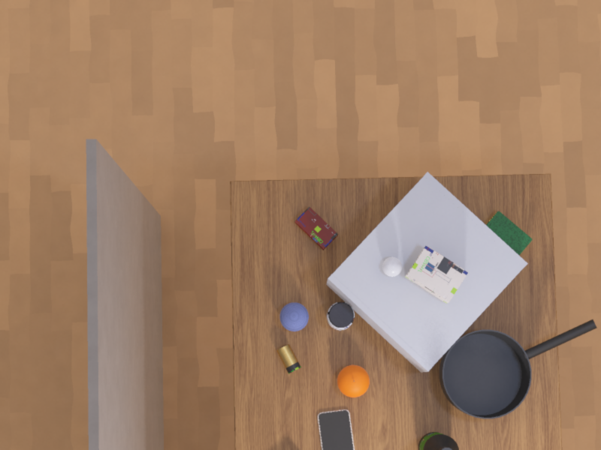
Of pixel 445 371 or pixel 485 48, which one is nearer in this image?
pixel 445 371

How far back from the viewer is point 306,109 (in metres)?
4.308

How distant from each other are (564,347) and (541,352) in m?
0.918

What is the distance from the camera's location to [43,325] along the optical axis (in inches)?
167.02

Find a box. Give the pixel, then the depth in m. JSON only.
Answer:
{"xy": [316, 228], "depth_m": 3.459}

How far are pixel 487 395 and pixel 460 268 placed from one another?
0.388 m

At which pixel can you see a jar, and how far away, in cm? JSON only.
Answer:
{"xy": [340, 316], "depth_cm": 337.4}

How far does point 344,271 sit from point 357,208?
259 mm

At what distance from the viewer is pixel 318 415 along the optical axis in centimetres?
343.8

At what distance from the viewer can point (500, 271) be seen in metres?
3.282

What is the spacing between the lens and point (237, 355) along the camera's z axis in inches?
136.22

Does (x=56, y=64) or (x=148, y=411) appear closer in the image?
(x=148, y=411)

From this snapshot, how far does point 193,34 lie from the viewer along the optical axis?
4331 mm

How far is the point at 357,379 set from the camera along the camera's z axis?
11.111 ft

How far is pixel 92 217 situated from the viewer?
291.4cm

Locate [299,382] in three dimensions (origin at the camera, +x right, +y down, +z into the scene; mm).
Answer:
(-3, 366, 3453)

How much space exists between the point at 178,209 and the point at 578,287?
1162 mm

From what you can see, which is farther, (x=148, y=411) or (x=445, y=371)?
(x=148, y=411)

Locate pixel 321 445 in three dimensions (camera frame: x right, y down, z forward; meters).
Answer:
(0.048, 0.509, 3.438)
